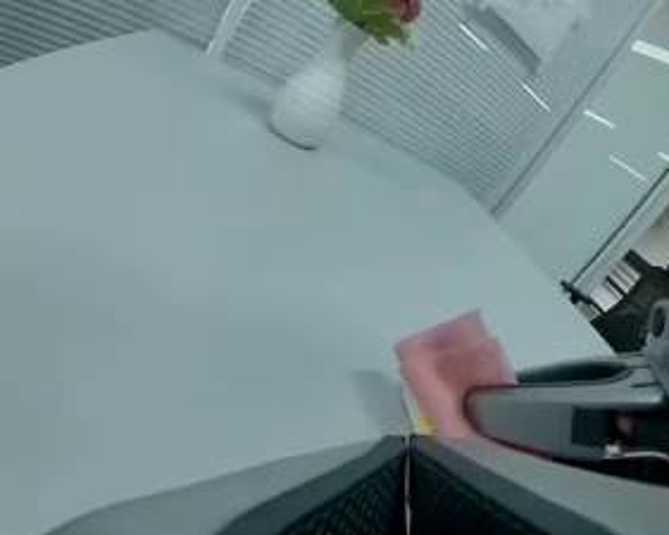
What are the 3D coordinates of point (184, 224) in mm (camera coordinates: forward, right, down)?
(273, -115, -32)

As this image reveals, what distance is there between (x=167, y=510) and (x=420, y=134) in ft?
3.857

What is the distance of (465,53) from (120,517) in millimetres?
1224

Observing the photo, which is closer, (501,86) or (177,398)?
(177,398)

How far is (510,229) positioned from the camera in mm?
1520

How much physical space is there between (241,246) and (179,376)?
0.134 m

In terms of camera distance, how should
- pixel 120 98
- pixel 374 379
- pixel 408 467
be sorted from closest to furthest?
pixel 408 467
pixel 374 379
pixel 120 98

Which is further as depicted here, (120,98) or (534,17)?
(534,17)

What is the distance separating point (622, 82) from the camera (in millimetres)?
1149

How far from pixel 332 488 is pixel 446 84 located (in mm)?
1171

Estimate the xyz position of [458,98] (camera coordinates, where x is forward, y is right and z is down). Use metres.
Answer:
(1.041, 0.382, -0.553)

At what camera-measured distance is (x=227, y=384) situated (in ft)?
0.608

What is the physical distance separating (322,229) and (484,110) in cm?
100.0

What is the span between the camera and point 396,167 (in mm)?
827

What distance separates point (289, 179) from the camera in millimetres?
442

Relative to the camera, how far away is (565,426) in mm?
136

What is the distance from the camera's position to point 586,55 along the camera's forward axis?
98.8 centimetres

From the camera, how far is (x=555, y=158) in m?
1.331

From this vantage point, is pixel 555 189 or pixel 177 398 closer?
pixel 177 398

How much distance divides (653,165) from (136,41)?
7.500ft

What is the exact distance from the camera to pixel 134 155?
0.311 m

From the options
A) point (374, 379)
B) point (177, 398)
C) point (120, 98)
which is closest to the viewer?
point (177, 398)

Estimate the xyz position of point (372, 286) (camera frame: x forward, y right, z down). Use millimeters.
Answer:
(336, 35, 18)
